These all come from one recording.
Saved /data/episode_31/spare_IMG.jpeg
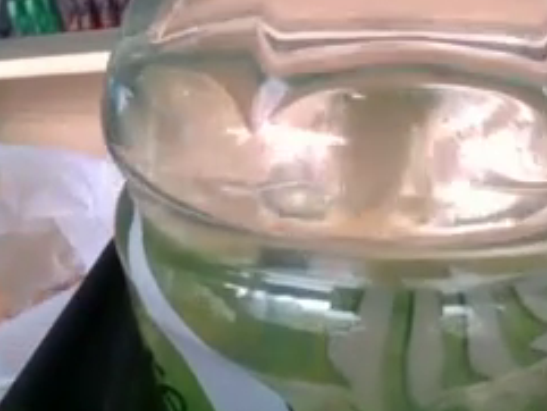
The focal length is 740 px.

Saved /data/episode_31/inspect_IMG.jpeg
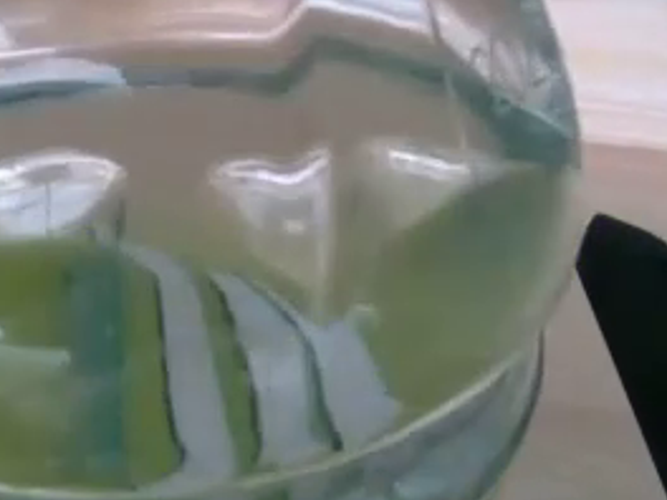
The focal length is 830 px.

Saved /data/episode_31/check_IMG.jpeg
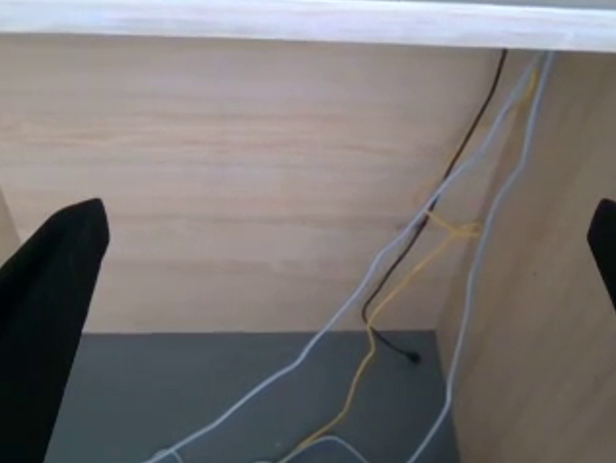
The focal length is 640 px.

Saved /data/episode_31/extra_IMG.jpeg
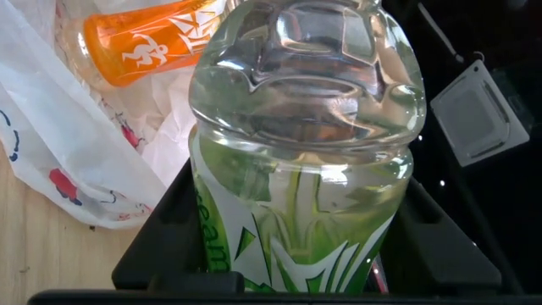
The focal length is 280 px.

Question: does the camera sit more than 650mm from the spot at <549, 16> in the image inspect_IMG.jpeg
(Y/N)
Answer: N

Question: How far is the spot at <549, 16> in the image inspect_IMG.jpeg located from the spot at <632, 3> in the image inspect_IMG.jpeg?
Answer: Approximately 39mm.

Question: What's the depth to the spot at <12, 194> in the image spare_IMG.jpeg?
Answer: Close to 722mm.

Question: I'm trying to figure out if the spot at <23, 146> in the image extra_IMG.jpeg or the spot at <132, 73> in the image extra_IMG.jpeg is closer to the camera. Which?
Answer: The closer one is the spot at <23, 146> in the image extra_IMG.jpeg.

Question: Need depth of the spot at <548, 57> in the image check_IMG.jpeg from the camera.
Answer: Its depth is about 824mm.

